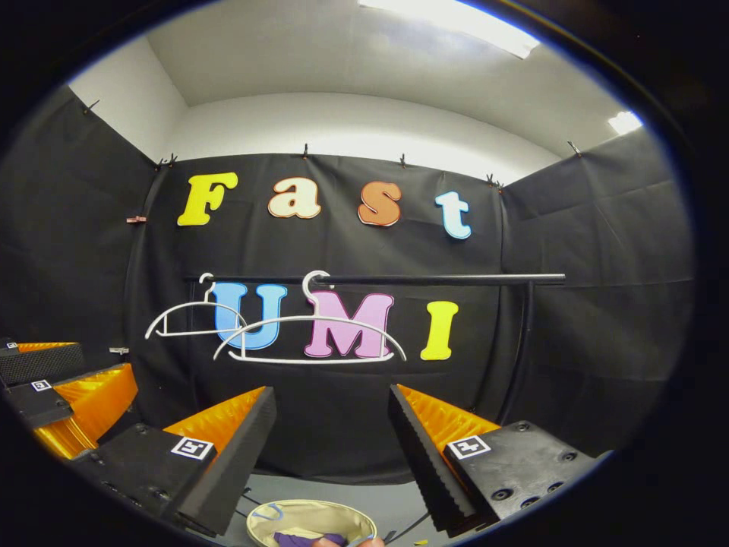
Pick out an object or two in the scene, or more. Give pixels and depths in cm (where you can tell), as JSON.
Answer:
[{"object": "rail", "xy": [452, 279], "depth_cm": 34.2}, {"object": "purple garment", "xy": [296, 540]}]

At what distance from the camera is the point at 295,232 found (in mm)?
956

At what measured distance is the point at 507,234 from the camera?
1147 millimetres

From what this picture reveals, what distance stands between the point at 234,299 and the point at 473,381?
1.173m

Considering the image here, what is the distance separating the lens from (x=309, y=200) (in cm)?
99.3

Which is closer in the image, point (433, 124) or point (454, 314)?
point (454, 314)

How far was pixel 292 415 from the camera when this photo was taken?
811mm

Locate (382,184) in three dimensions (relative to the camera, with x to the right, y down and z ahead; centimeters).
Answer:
(9.3, -46.8, 107.0)

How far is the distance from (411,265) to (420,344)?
38.2cm

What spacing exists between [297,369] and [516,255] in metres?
1.188

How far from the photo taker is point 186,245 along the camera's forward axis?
81.9cm

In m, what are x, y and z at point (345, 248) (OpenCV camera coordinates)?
(-0.078, -0.118, 0.986)

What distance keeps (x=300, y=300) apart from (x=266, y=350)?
26.8cm

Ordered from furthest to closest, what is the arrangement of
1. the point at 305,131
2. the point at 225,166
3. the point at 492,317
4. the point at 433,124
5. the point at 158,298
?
the point at 433,124
the point at 305,131
the point at 492,317
the point at 225,166
the point at 158,298

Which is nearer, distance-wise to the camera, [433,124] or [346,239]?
[346,239]

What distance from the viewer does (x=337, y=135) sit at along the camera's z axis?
4.504ft

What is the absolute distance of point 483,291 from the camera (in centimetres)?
108.2

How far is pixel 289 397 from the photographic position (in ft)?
2.703
